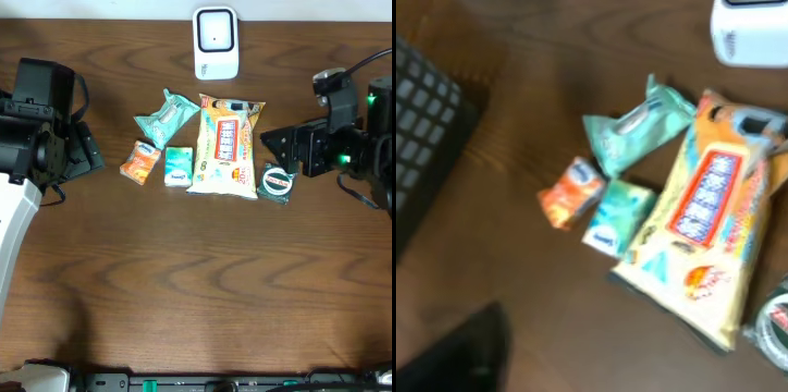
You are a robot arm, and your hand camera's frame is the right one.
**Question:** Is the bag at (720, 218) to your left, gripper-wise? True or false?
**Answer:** false

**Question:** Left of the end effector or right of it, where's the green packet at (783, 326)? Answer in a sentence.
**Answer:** The side of the gripper that the green packet at (783, 326) is on is the right.

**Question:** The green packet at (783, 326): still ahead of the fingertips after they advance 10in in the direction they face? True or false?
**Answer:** false

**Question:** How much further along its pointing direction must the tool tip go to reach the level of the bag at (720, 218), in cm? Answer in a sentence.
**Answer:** For the fingertips to be even with the bag at (720, 218), the arm must advance 18.7cm.

